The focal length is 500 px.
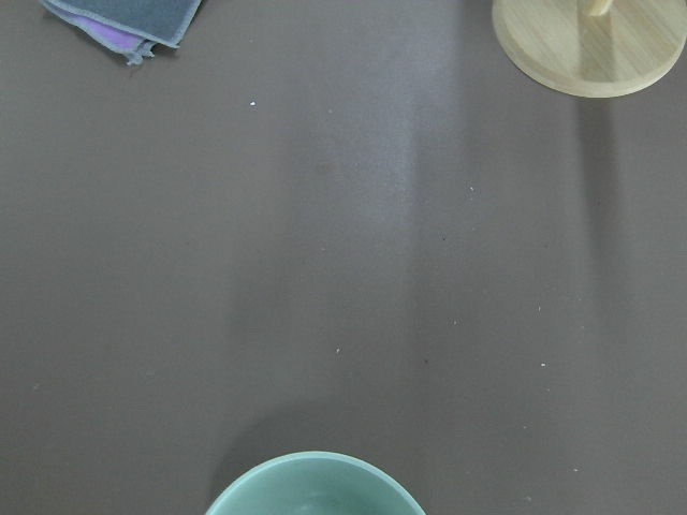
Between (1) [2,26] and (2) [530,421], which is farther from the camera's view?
(1) [2,26]

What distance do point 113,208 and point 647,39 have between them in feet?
1.406

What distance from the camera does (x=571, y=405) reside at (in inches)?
12.41

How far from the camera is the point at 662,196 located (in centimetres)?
35.4

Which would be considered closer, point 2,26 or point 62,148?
point 62,148

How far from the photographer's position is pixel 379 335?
334 millimetres

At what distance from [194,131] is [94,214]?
97 millimetres

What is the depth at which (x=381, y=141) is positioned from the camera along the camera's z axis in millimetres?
378

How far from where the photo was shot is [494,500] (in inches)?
11.87

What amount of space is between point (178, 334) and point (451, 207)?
0.694 ft

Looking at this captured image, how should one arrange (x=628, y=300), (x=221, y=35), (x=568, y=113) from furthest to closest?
(x=221, y=35)
(x=568, y=113)
(x=628, y=300)

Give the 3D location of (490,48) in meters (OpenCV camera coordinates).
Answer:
(0.117, -0.167, 0.398)

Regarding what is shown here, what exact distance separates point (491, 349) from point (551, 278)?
0.215 feet

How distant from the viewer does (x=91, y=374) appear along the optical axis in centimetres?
33.5

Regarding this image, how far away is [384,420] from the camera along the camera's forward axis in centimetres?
31.8

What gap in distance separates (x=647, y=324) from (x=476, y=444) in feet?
0.459

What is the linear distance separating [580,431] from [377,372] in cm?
13.1

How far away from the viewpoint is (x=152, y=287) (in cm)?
35.2

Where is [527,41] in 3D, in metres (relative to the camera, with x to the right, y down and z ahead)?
(0.142, -0.167, 0.386)

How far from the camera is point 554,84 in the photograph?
1.255 feet

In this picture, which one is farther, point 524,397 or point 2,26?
point 2,26

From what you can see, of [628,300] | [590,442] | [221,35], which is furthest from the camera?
[221,35]

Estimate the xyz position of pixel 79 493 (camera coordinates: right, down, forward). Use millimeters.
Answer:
(-168, 150, 313)
